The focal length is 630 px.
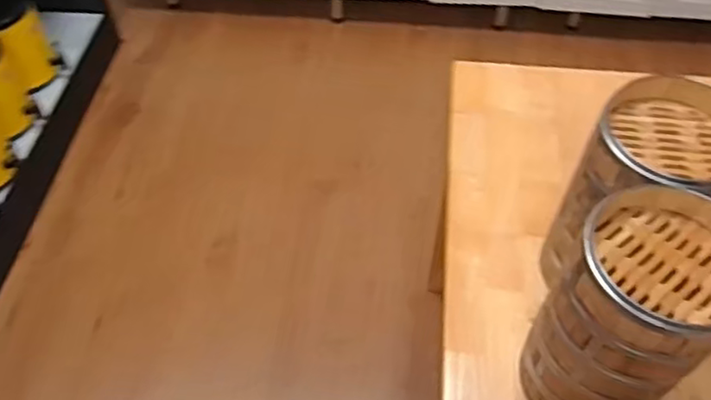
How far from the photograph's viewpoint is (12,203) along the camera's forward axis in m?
1.846

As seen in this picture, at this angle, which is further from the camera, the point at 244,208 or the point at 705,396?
the point at 244,208

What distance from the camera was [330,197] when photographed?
6.746 feet

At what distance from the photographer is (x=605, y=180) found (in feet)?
2.508

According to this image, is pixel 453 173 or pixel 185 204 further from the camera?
pixel 185 204

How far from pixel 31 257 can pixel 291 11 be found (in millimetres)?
1399

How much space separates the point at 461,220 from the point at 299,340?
847 mm

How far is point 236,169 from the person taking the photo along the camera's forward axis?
211.6cm

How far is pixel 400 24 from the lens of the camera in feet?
8.860

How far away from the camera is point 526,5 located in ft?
8.225

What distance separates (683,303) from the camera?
63.8 cm

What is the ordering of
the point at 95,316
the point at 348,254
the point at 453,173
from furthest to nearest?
the point at 348,254 → the point at 95,316 → the point at 453,173

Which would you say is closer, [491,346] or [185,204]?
[491,346]

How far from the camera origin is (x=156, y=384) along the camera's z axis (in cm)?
162.0

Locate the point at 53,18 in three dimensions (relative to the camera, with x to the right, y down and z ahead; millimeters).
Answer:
(-993, -587, 2138)

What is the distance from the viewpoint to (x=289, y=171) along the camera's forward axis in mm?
2131

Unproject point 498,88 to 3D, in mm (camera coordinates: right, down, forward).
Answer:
(270, -207, 1226)

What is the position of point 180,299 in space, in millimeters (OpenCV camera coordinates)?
(-504, 289, 1779)

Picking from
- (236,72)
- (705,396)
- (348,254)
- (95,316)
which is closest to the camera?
(705,396)

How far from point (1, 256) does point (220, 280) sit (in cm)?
63.2

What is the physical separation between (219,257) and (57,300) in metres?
0.466

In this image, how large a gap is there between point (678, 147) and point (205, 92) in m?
1.949

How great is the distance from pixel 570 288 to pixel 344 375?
1.095 metres
